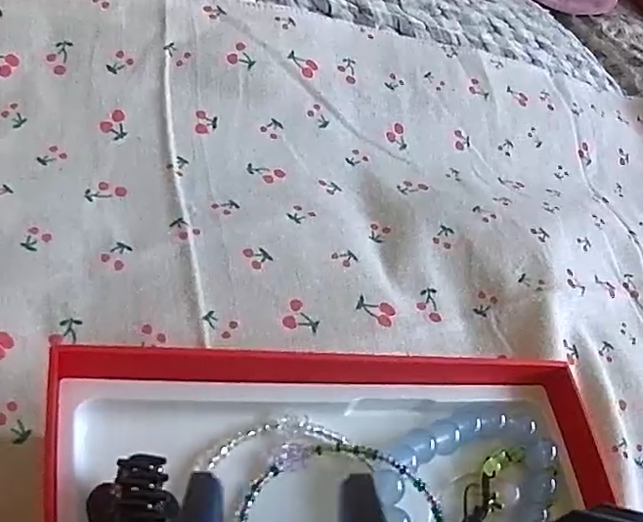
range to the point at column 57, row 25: 26 centimeters
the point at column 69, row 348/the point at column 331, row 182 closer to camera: the point at column 69, row 348
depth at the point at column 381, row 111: 34 centimeters
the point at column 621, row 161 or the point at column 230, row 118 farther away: the point at column 621, row 161
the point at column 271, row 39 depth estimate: 31 centimeters
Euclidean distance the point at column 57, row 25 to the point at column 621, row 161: 39 centimeters
